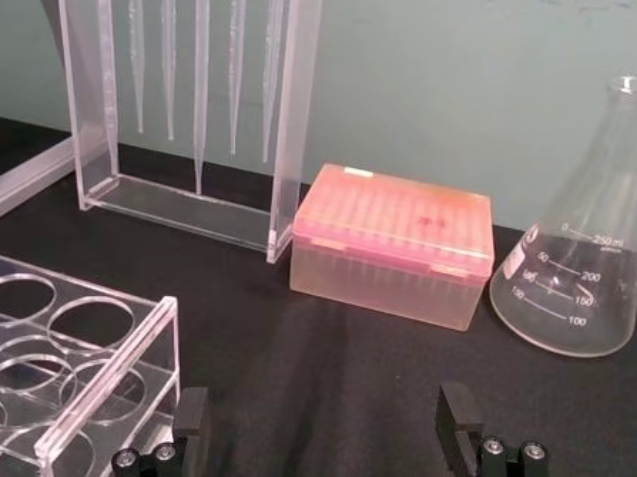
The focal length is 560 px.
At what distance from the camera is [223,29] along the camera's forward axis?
73.6cm

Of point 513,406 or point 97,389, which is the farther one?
point 513,406

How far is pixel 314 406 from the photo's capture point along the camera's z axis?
0.286 meters

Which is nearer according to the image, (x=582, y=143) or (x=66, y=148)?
(x=66, y=148)

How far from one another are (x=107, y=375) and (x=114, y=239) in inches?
8.77

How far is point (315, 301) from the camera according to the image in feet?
1.171

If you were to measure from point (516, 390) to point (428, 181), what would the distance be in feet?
1.694

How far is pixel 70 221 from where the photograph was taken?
1.302 feet

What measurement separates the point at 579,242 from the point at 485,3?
0.442m

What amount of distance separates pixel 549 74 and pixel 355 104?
9.49 inches

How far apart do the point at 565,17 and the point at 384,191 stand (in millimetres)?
430

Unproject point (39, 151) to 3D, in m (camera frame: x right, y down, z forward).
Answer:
(-0.252, -0.079, 0.488)

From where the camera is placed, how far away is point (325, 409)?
286 mm

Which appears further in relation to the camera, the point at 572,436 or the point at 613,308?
the point at 613,308

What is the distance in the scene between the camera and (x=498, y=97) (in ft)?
2.376

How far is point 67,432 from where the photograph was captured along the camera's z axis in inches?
6.34

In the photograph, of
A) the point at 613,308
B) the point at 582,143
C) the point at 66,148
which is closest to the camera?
the point at 613,308

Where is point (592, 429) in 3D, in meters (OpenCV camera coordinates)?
(0.141, 0.099, 0.300)

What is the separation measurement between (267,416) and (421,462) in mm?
76

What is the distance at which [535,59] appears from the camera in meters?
0.690

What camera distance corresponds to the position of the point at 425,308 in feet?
1.142

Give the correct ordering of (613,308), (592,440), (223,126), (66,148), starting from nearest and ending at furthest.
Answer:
(592,440) → (613,308) → (66,148) → (223,126)

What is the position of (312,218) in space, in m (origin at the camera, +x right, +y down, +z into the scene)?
(-0.004, -0.012, 0.344)
